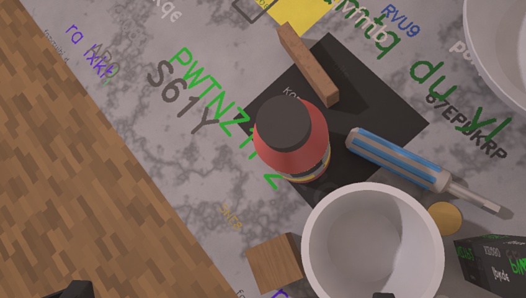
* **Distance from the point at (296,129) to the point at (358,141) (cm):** 8.7 cm
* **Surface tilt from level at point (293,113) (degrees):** 0°
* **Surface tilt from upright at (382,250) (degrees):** 90°
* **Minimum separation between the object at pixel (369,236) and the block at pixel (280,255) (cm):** 0.8 cm
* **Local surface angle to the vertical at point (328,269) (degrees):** 15°
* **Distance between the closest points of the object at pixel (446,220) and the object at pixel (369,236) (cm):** 1.6 cm
